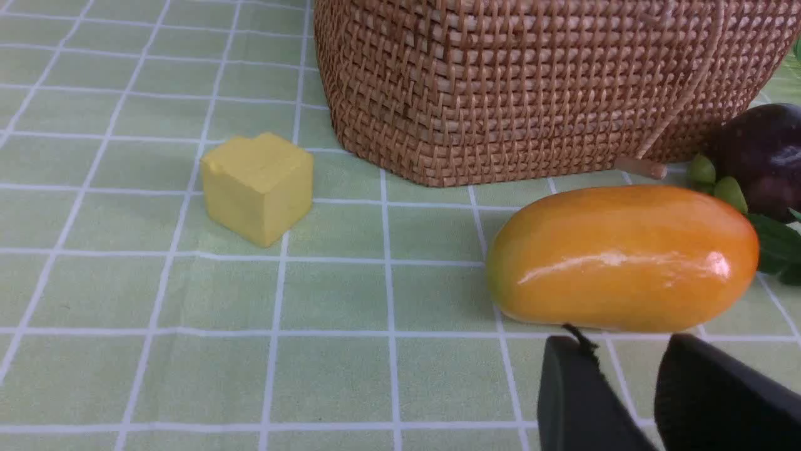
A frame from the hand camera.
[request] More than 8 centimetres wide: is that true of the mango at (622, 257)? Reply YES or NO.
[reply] NO
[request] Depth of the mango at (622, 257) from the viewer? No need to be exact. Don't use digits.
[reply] twenty-one centimetres
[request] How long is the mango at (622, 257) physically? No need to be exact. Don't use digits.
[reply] eleven centimetres
